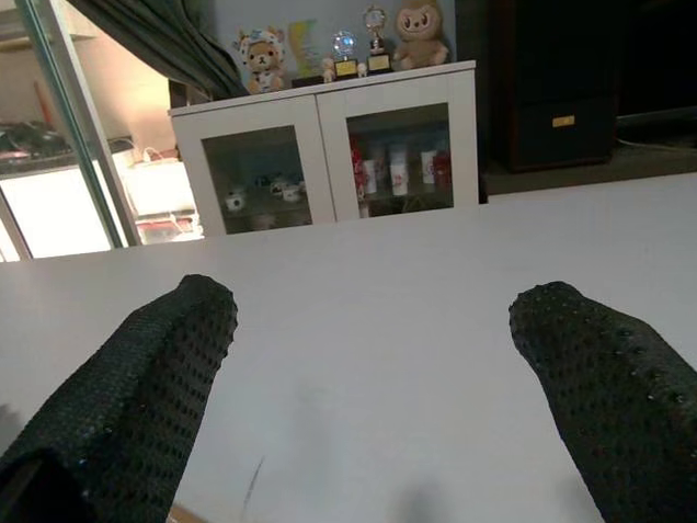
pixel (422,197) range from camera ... 1039 millimeters.
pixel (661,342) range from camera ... 72 millimeters.
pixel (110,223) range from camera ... 1488 millimeters.
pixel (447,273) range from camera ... 413 millimeters.
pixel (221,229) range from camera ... 1082 millimeters.
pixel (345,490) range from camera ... 217 millimeters.
